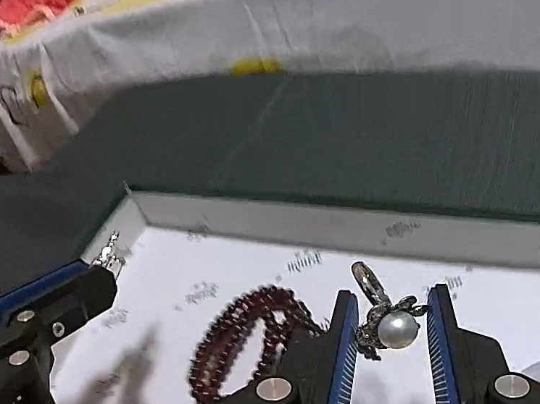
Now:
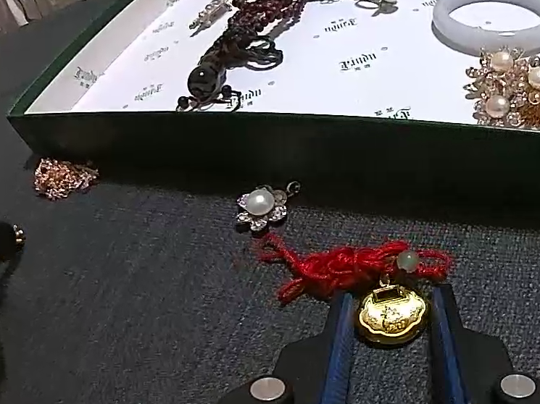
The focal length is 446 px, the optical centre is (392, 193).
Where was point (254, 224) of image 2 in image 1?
out of view
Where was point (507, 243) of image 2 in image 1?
out of view
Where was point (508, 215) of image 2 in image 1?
out of view
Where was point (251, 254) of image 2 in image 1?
out of view
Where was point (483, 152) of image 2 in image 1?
out of view
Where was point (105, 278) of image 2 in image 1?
out of view
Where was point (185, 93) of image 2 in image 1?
out of view
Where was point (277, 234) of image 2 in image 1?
out of view
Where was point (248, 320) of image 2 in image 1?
out of view
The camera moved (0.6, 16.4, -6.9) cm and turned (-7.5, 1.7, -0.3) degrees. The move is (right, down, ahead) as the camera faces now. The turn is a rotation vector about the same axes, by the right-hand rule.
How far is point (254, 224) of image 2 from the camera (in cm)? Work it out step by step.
Same point in image 1: out of view, so can't triangulate
Depth ~ 15.2 cm
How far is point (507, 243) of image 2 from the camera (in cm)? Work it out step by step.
Same point in image 1: out of view, so can't triangulate
Depth ~ 13.9 cm
